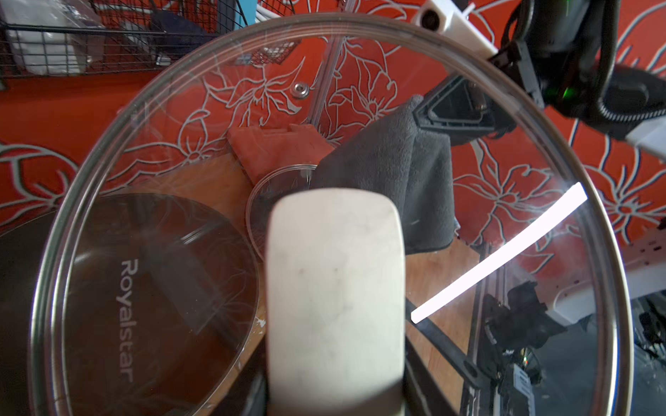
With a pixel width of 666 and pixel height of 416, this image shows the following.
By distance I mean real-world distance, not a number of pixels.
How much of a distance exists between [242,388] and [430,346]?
427 mm

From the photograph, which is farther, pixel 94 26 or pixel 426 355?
pixel 426 355

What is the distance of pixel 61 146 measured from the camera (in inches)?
14.73

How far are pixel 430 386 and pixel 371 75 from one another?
77.2cm

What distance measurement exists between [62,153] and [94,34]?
28.2 cm

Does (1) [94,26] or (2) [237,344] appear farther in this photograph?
(1) [94,26]

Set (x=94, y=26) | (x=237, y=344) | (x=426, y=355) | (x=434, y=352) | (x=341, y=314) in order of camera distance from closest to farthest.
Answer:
1. (x=341, y=314)
2. (x=237, y=344)
3. (x=94, y=26)
4. (x=426, y=355)
5. (x=434, y=352)

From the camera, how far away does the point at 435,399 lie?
6.6 centimetres

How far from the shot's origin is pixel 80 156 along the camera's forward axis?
1.315 ft

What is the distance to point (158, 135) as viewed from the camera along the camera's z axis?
4.78 inches

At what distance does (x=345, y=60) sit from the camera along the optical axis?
27.90 inches

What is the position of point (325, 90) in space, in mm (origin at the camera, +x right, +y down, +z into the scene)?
(-22, -362, 769)

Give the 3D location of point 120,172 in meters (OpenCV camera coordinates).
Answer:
(-0.103, -0.016, 0.116)

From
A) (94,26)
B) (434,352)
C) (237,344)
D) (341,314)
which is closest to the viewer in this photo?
(341,314)

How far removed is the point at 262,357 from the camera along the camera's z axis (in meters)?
0.078

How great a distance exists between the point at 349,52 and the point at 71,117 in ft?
2.078

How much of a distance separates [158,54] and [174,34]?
3.0cm

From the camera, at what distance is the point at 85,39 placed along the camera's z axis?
0.720 feet

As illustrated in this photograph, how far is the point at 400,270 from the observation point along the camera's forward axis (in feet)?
0.239

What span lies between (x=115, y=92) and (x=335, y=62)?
0.540 metres

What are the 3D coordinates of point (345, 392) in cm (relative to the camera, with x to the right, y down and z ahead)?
(0.4, 5.0, 7.0)

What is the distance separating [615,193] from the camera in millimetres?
549
